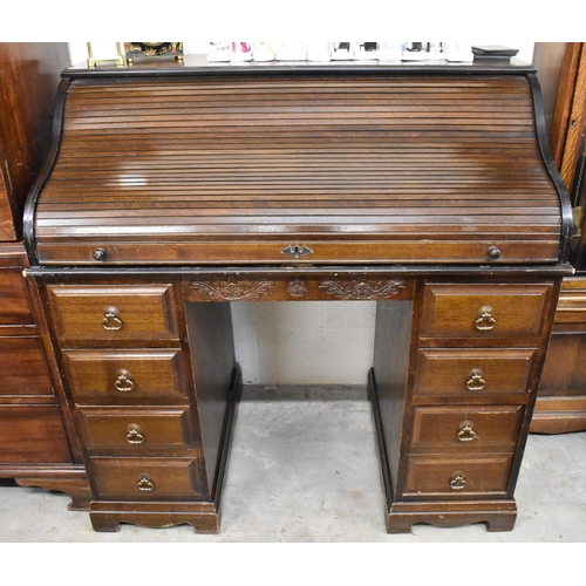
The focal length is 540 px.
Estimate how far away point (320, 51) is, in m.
1.702
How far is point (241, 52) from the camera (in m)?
1.709
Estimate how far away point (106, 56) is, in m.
1.742
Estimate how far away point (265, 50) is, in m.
1.714
